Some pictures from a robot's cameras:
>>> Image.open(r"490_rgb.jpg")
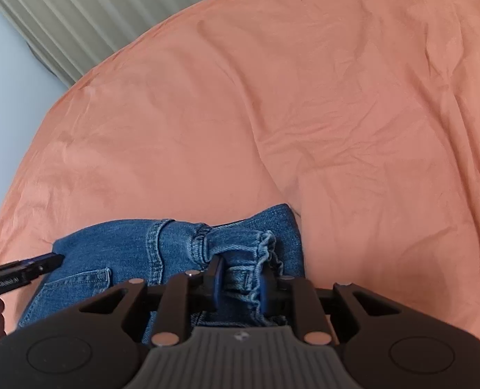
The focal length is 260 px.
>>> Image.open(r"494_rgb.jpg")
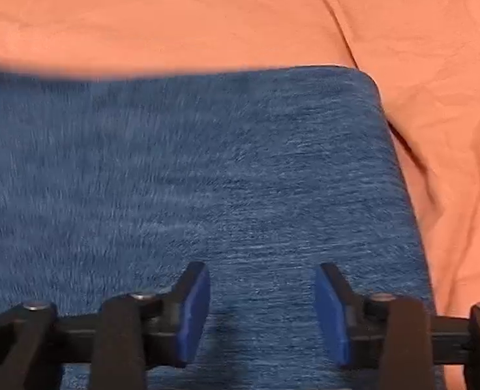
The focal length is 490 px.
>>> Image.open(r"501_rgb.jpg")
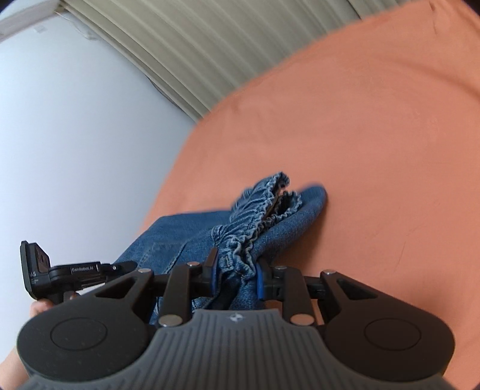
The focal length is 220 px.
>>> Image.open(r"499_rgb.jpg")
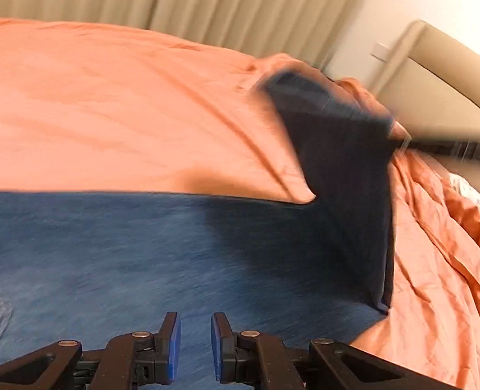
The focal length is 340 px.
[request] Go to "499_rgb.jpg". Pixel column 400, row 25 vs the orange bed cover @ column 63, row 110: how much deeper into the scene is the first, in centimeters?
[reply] 112.6
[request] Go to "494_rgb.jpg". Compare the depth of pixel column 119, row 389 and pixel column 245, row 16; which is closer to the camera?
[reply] pixel column 119, row 389
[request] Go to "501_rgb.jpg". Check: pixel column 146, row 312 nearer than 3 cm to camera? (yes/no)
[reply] No.
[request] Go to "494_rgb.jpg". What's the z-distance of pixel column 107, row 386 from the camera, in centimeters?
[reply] 6.5
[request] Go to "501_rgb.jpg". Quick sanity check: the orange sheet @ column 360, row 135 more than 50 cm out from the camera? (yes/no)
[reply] No.
